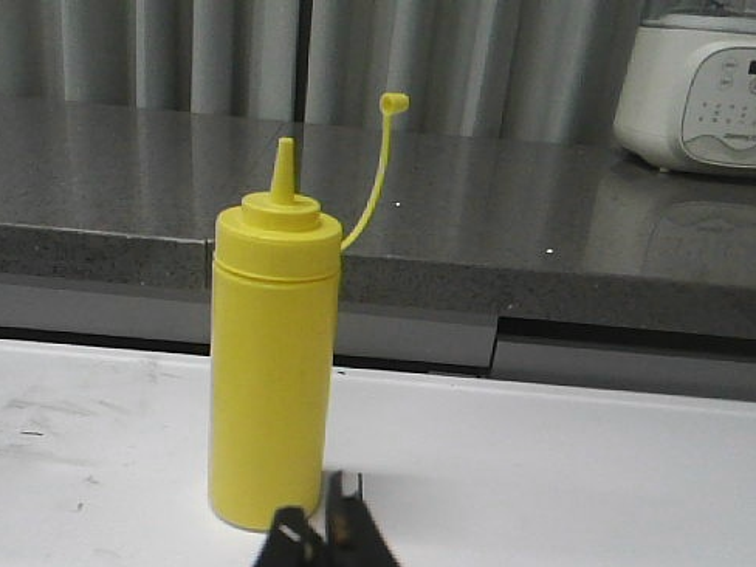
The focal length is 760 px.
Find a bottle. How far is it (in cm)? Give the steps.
Location: (270, 371)
Opposite edges: (210, 286), (336, 314)
Span in the image = √((336 − 210)² + (314 − 286)²) = 129 px
Actual span ≈ 6.2 cm
Depth = focal length × actual span ÷ span in the image = 760 × 6.2 ÷ 129 = 36.5 cm
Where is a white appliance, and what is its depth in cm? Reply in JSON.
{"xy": [719, 92], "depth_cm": 84.9}
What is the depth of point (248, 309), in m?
0.346
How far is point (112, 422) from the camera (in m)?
0.503
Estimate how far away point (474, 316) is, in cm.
58.4
